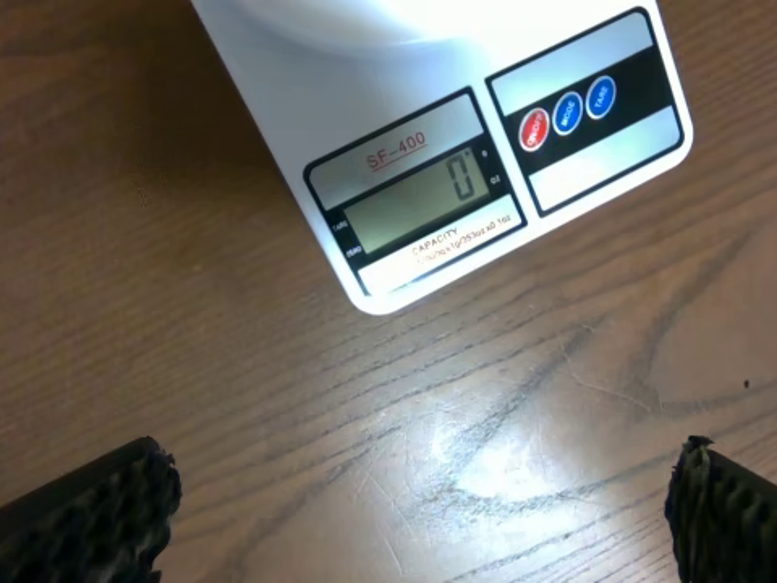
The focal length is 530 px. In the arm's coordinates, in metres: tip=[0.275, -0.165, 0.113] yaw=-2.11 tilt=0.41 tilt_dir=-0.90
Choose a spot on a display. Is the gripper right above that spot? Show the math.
Display: at (445, 185)
Where the gripper would land: (382, 353)
Offset right in the picture: about 0.022 m
Offset up in the picture: about 0.065 m
Picture right, in the arm's axes = (cos(yaw), sin(yaw)) = (cos(-2.11), sin(-2.11)) = (-0.513, -0.858)
Picture up, in the arm's axes = (-sin(yaw), cos(yaw)) = (0.858, -0.513)
Move = offset right * picture right + offset up * picture up = 0.022 * (-0.513, -0.858) + 0.065 * (0.858, -0.513) = (0.044, -0.052) m
Goal = tip + move = (0.275, -0.165) + (0.044, -0.052) = (0.319, -0.217) m
Distance to move = sqrt(0.044^2 + (-0.052)^2) = 0.068 m
Lined up (within 0.02 m)? 0.068 >= 0.02, so no
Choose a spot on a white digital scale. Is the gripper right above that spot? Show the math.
White digital scale: at (463, 119)
Where the gripper would land: (382, 353)
Offset right in the picture: about 0.027 m
Offset up in the picture: about 0.089 m
Picture right, in the arm's axes = (cos(yaw), sin(yaw)) = (cos(-2.11), sin(-2.11)) = (-0.513, -0.858)
Picture up, in the arm's axes = (-sin(yaw), cos(yaw)) = (0.858, -0.513)
Move = offset right * picture right + offset up * picture up = 0.027 * (-0.513, -0.858) + 0.089 * (0.858, -0.513) = (0.063, -0.069) m
Goal = tip + move = (0.275, -0.165) + (0.063, -0.069) = (0.338, -0.234) m
Distance to move = sqrt(0.063^2 + (-0.069)^2) = 0.093 m
Lined up (within 0.02 m)? 0.093 >= 0.02, so no
